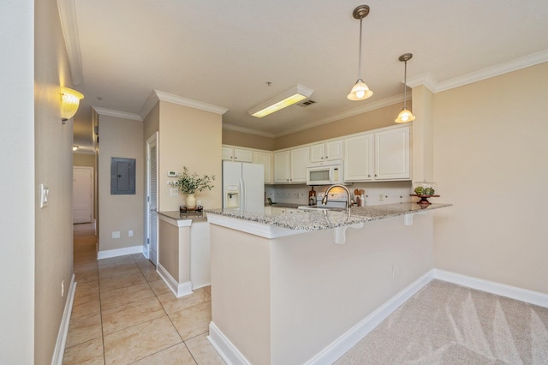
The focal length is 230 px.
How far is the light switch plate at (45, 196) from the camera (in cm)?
124.9
